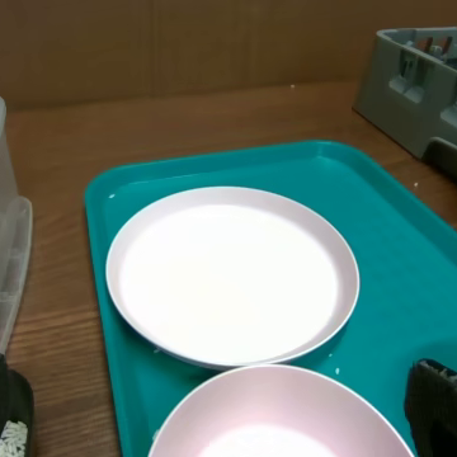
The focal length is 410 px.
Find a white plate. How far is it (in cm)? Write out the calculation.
Position in the image: (232, 274)
Edges: (109, 289), (354, 262)
Size in the image = √((354 − 109)² + (289 − 262)²) = 246 px
Real size ≈ 18.1 cm
Depth = focal length × real size ÷ size in the image = 410 × 18.1 ÷ 246 = 30.2 cm
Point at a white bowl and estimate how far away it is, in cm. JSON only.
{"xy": [269, 410], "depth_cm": 21.4}
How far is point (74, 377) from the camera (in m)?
0.255
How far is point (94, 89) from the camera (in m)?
0.571
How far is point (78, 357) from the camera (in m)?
0.266
